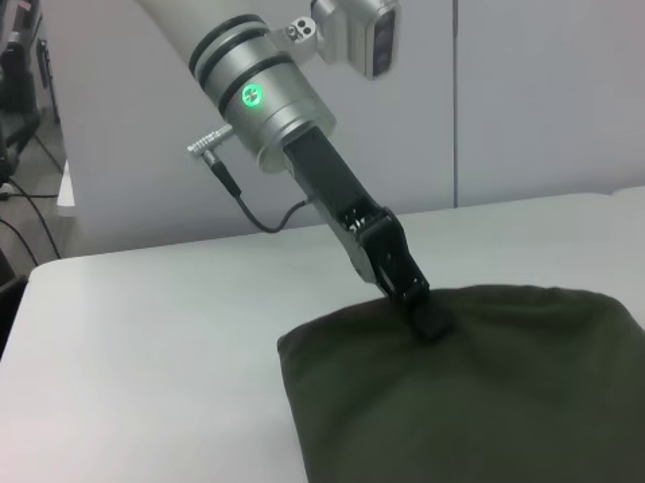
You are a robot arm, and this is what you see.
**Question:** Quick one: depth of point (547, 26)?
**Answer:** It's 81.6 centimeters away.

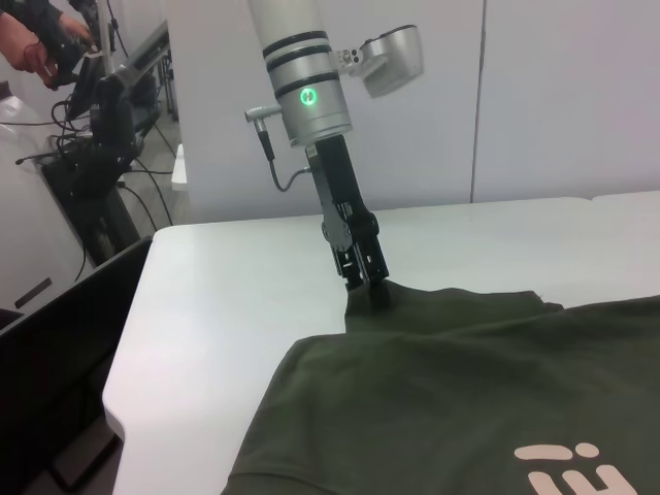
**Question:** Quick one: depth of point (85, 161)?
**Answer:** It's 159.0 centimeters away.

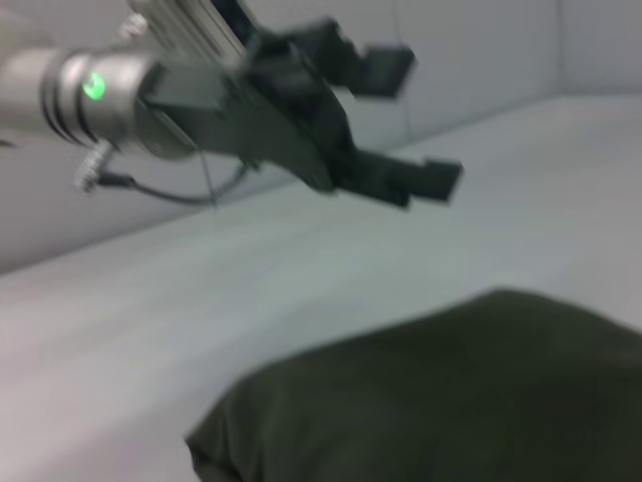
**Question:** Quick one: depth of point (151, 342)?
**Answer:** It's 49.4 centimeters away.

